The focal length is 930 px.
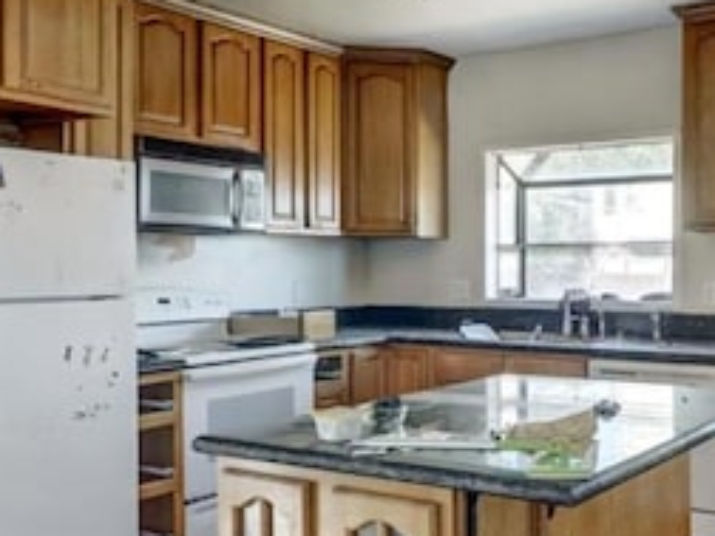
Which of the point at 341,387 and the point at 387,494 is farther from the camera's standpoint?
the point at 341,387

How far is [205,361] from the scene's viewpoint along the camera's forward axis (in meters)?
3.96

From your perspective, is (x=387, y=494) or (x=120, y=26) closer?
(x=387, y=494)

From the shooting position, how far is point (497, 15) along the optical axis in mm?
4476

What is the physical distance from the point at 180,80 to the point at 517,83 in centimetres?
189

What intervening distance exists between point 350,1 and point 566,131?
1.40 meters

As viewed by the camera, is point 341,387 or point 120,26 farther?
point 341,387

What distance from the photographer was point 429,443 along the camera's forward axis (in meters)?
1.79

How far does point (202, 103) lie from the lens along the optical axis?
4393 mm

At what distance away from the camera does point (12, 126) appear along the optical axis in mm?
3907

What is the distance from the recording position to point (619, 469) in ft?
5.06

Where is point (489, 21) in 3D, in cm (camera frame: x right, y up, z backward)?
(66, 120, -459)

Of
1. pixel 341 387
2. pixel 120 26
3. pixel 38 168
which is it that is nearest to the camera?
pixel 38 168

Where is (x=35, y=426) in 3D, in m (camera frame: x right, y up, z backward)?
(-1.04, -0.53, -3.20)

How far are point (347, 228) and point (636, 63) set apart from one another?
1786 millimetres

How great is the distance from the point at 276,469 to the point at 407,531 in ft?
1.16

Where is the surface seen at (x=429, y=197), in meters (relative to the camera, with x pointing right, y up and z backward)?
(0.43, 0.39, -5.30)

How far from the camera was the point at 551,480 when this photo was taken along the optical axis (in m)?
1.46

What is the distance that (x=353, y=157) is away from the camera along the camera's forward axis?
527 cm

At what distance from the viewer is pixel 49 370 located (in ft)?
10.6

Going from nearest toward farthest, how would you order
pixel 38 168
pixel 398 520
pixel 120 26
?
pixel 398 520 < pixel 38 168 < pixel 120 26

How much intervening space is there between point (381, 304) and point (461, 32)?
174 centimetres

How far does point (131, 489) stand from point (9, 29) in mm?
1638
